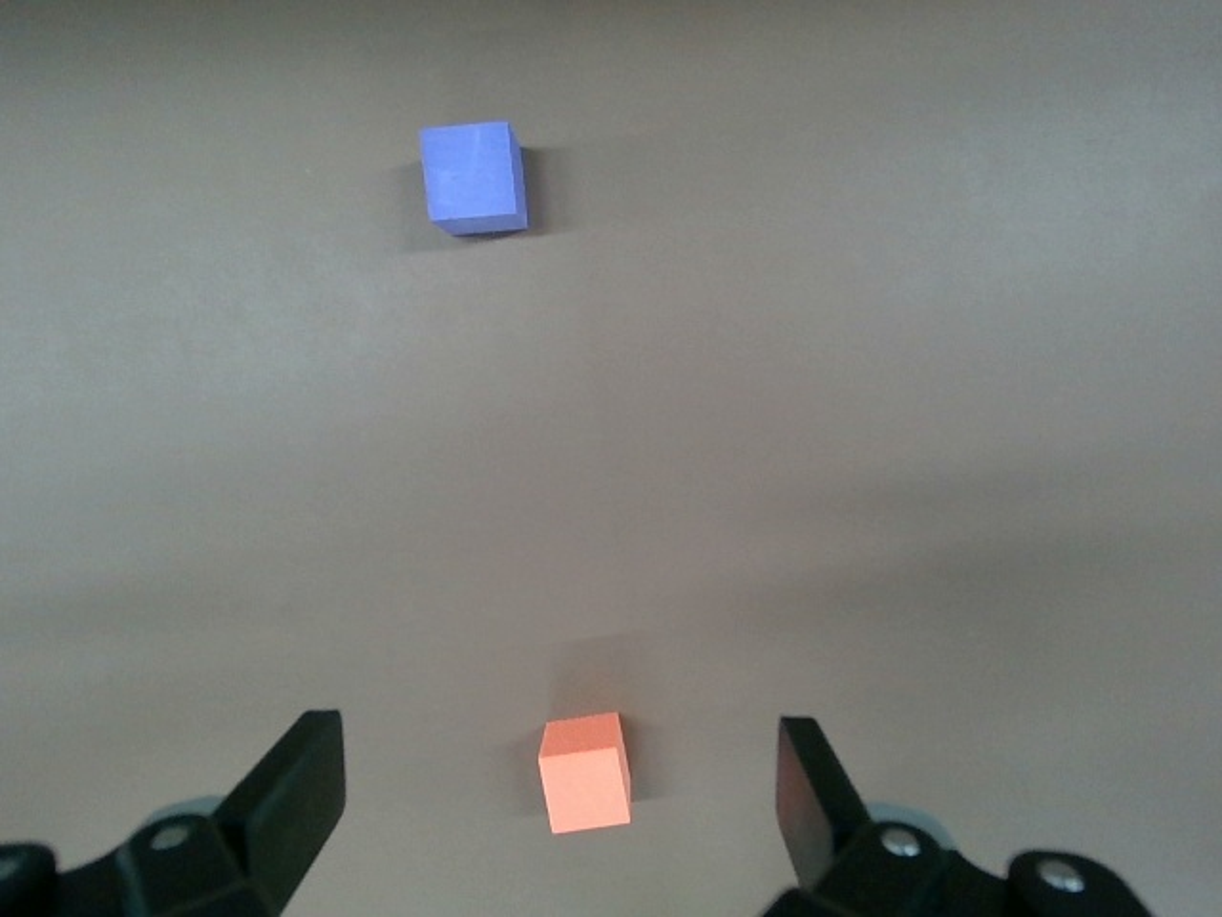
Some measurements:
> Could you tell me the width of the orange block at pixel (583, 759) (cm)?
Maybe 6.5 centimeters.
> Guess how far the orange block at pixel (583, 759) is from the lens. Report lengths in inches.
Approximately 21.8 inches.
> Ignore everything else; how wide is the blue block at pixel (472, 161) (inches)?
I'd say 2.6 inches.
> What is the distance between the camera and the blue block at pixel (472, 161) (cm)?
Around 49.0 centimeters.
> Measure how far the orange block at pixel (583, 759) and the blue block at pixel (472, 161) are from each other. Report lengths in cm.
It comes to 43.5 centimeters.
